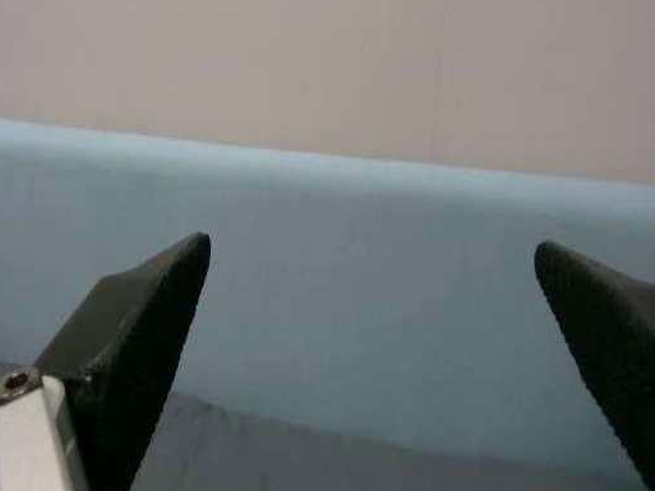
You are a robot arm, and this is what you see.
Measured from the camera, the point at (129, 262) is 45.7 cm away.
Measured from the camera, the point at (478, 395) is 41.2 cm away.
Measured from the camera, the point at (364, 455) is 45.3 cm away.
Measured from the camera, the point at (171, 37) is 52.0 cm away.
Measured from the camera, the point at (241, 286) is 43.5 cm away.
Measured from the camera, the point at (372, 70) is 48.1 cm away.
